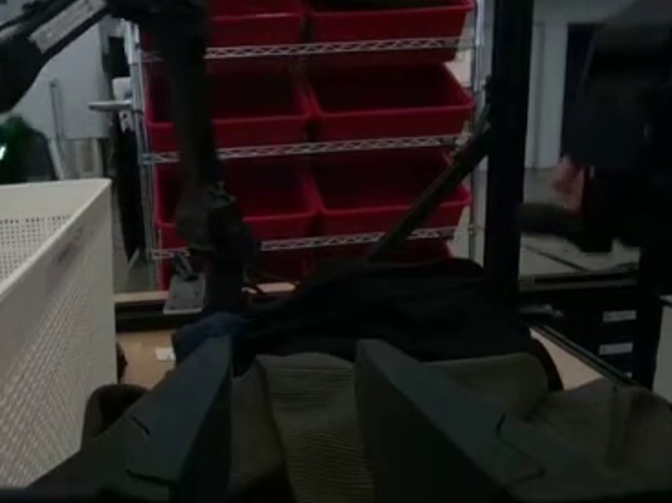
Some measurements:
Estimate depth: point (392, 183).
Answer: 2317mm
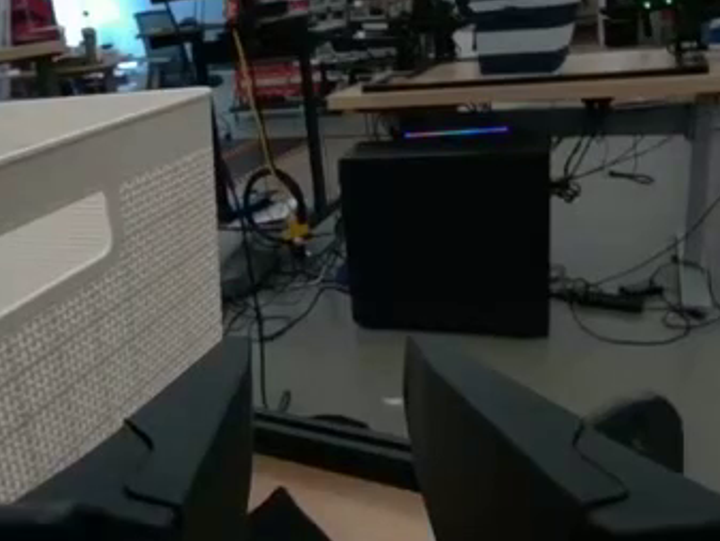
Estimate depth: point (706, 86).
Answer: 1727mm
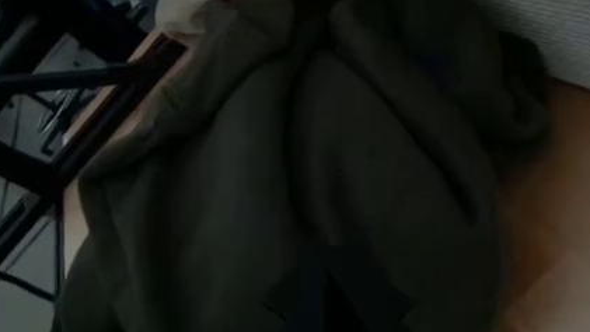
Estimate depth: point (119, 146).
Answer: 266mm
